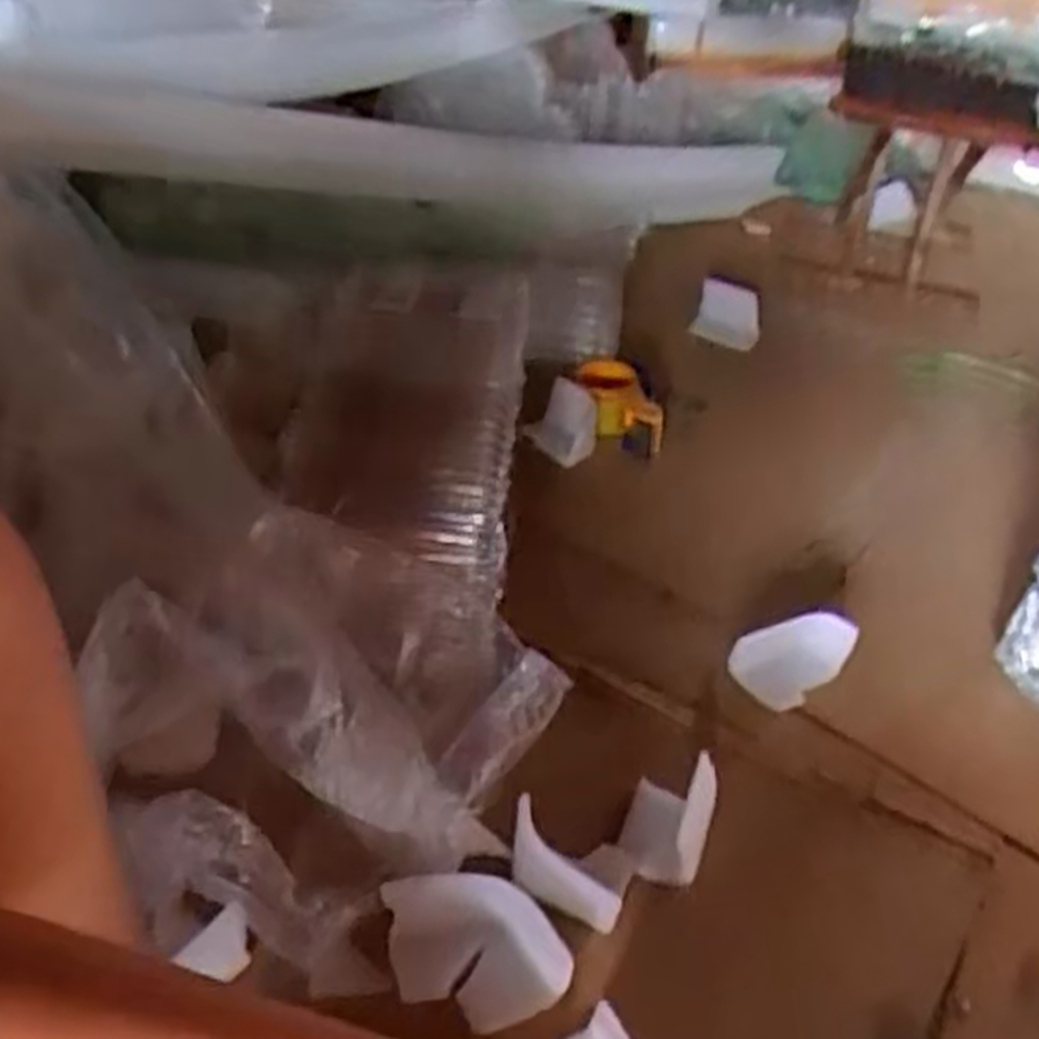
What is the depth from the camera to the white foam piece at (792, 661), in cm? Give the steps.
Opposite edges: (745, 692), (842, 616)
Physical size across the view ≈ 11.9 cm
Size in the image = √((842 - 745)² + (692 - 616)²) = 123 px
Focal length ≈ 1150 px
Depth = focal length · physical size / size in the image = 1150 · 11.9 / 123 = 111.3 cm
